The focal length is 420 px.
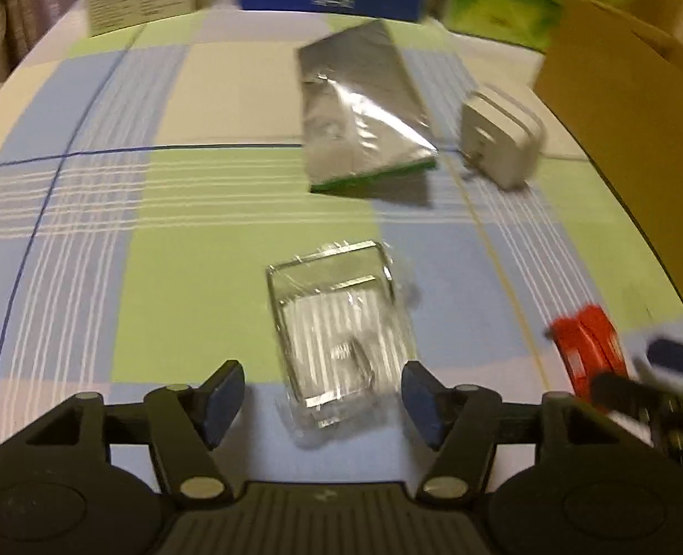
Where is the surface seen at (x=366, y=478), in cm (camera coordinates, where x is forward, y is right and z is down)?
(16.2, 1.1, 8.5)

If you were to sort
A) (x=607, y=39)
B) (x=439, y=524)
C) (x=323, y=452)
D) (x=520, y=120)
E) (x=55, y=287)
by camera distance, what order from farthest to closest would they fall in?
(x=607, y=39)
(x=520, y=120)
(x=55, y=287)
(x=323, y=452)
(x=439, y=524)

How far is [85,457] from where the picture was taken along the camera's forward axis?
6.0cm

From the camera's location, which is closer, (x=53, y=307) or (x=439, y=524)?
(x=439, y=524)

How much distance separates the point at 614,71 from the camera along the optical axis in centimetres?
27.1

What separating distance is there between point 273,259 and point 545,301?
0.162 metres

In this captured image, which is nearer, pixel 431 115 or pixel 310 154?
pixel 310 154

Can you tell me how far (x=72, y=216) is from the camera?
0.715 ft

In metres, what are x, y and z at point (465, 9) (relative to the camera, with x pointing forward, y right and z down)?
(0.422, 0.157, -0.329)

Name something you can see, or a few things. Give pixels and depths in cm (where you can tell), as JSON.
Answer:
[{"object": "checked tablecloth", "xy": [78, 247], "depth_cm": 20.7}, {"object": "wire hook", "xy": [340, 325]}]

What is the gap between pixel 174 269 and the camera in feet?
0.683

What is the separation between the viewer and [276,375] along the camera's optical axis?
0.184 meters

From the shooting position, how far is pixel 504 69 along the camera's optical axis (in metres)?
0.409

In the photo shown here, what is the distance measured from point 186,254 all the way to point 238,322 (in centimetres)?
5.2

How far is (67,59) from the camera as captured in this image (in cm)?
32.1

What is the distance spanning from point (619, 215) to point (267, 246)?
288 millimetres

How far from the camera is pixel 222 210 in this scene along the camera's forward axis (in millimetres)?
237

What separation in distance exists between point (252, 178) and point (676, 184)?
317 millimetres
